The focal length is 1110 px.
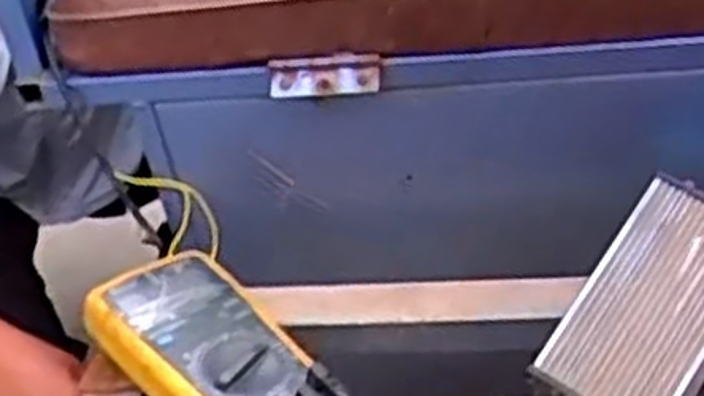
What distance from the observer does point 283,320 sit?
743mm

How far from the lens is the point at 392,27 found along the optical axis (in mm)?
699

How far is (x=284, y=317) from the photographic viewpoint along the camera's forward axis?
29.37 inches

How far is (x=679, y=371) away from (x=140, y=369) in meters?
0.313

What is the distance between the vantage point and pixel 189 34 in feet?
2.396

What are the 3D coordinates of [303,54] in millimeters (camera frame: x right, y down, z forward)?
(-31, -93, 723)

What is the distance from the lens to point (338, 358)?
74.7 cm

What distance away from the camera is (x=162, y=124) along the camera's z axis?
77.7 centimetres

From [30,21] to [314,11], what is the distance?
0.193 metres

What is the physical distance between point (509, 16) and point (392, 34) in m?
0.076

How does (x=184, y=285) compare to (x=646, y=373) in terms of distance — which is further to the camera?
(x=184, y=285)

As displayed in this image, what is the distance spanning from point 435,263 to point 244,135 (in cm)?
16.8

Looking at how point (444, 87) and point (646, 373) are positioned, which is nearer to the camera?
point (646, 373)

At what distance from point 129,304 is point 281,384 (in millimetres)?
107

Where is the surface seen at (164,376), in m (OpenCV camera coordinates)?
(-0.105, 0.101, 0.667)

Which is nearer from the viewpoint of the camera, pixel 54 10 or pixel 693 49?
pixel 693 49

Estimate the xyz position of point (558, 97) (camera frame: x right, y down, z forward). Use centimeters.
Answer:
(13.4, -6.5, 70.7)

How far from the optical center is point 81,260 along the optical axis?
4.518 feet

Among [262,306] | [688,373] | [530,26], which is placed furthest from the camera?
[262,306]

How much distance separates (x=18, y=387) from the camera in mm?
934

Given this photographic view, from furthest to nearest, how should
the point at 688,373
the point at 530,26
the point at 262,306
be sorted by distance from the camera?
1. the point at 262,306
2. the point at 530,26
3. the point at 688,373

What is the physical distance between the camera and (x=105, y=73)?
2.507 ft

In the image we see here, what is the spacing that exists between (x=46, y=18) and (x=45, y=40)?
0.016 meters
